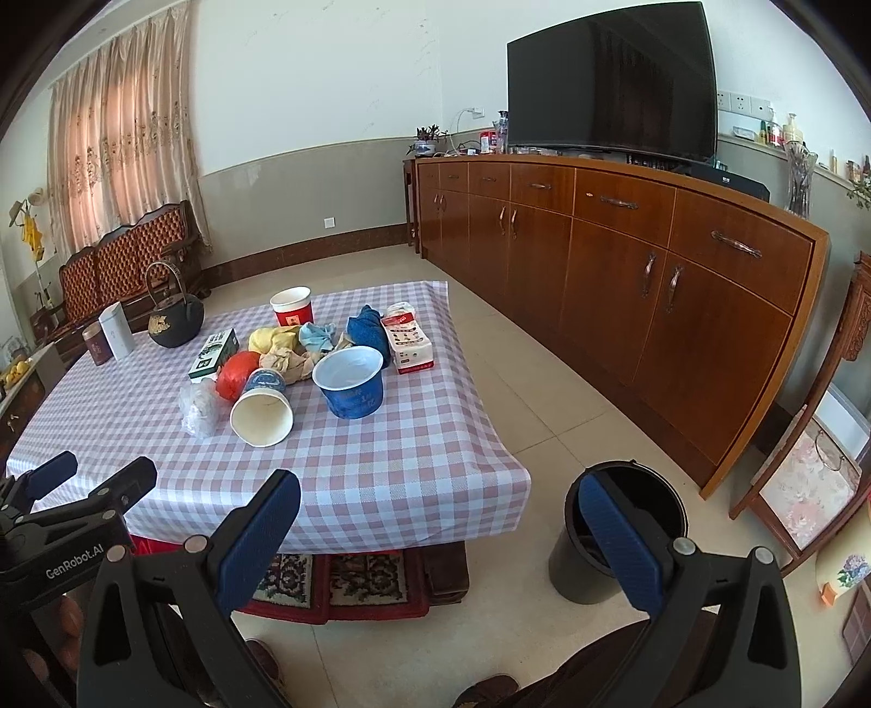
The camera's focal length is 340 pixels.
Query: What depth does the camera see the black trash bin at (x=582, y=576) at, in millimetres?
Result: 467 millimetres
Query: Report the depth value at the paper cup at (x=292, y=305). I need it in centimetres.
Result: 47.9 centimetres
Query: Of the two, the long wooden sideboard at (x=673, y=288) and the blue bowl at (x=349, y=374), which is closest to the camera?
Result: the blue bowl
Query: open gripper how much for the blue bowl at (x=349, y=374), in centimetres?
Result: 7.8 centimetres
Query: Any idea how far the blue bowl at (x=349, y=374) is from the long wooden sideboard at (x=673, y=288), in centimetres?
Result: 79.2 centimetres
